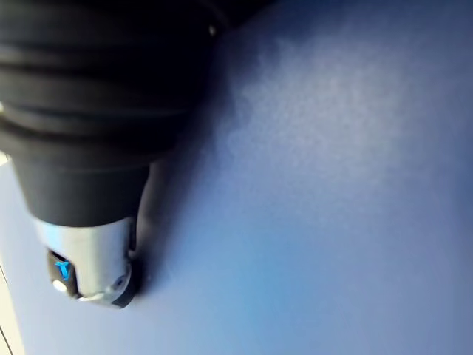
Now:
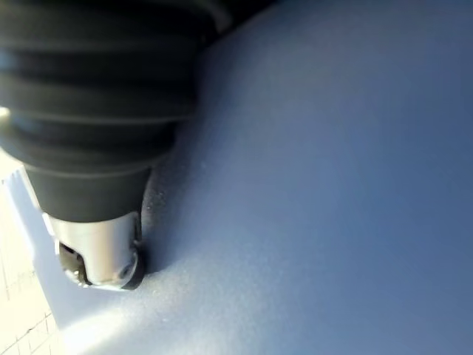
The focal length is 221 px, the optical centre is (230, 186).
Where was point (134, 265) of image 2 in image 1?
moved
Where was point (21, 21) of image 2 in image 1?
on the gripper
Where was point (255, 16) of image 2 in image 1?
moved
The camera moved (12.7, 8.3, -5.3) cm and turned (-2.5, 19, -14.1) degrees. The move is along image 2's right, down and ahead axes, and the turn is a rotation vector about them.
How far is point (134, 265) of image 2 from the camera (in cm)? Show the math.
Match in image 1: it moved, so can't triangulate
Depth by eye ≈ 11.3 cm
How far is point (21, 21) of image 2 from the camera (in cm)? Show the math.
Match in image 1: it moves with the camera, so can't triangulate
Depth by eye ≈ 4.2 cm
